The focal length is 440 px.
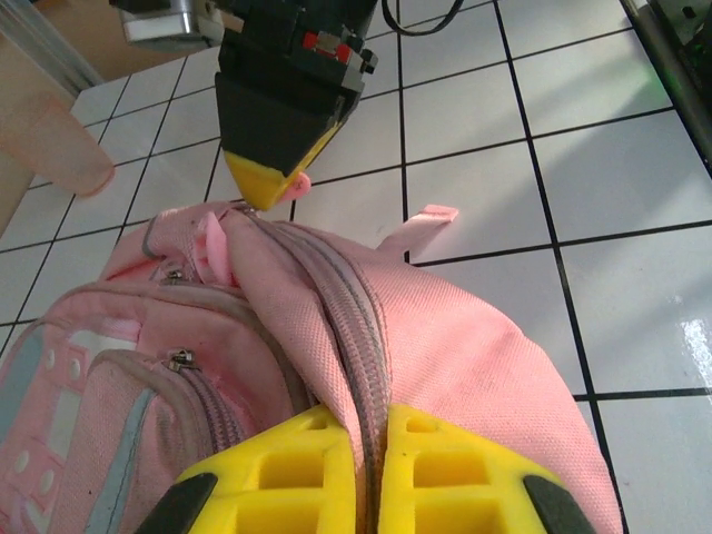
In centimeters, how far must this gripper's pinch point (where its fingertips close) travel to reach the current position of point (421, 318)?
3.4

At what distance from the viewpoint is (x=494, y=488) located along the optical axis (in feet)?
0.201

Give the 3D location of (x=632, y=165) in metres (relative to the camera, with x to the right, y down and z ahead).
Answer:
(0.191, -0.072, 0.300)

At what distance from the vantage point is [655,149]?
299mm

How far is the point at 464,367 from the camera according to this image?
113 millimetres

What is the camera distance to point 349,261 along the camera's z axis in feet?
0.395

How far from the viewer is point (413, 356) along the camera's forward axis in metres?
0.107

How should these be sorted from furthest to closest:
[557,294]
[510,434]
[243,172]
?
[557,294] > [243,172] > [510,434]

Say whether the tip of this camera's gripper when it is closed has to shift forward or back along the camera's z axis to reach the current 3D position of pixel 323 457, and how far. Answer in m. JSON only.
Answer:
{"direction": "back", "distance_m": 0.023}

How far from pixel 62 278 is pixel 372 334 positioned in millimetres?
462

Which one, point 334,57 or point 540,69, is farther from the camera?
point 540,69

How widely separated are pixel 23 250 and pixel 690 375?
62.1 centimetres

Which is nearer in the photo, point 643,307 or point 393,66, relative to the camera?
point 643,307

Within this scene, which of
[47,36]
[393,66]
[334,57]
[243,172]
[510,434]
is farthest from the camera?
[47,36]

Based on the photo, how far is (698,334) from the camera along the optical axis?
0.236 meters

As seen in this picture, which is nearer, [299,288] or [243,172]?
[299,288]

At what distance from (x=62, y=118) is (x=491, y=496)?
1.769 feet

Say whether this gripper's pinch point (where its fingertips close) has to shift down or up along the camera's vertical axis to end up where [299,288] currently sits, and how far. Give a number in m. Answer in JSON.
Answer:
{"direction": "up", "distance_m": 0.029}

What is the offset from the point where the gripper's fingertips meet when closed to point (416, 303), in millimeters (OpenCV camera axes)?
(15, -25, 24)

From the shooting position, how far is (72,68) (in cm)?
67.7

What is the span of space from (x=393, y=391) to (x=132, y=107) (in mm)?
624

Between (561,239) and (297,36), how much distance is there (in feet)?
0.685

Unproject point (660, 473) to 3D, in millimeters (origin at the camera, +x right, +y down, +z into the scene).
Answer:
(149, 99, 212)

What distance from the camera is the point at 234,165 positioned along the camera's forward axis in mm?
224

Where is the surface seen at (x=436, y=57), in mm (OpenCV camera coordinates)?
(81, -207, 427)

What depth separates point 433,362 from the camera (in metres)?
0.110

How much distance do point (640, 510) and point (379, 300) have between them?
0.194 meters
